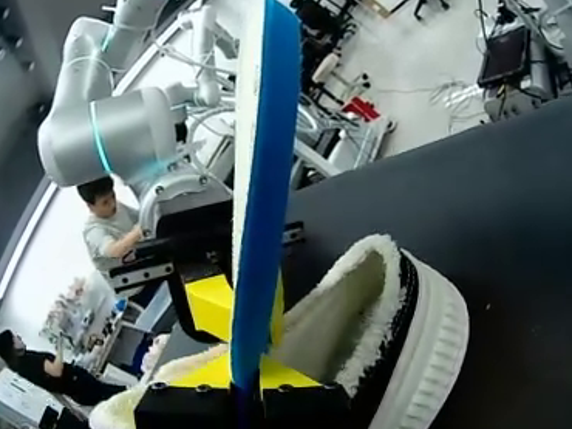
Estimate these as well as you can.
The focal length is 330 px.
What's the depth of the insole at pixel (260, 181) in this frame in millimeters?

Estimated at 75 mm.

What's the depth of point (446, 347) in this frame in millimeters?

Estimated at 110 mm.

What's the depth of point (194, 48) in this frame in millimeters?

Estimated at 1268 mm.

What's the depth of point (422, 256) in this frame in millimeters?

Estimated at 181 mm.

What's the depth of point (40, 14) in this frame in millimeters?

Estimated at 1958 mm.

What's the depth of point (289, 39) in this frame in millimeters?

Estimated at 69 mm.

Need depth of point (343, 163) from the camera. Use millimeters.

About 1716 mm from the camera.

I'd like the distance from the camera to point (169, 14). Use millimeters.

About 4227 mm from the camera.

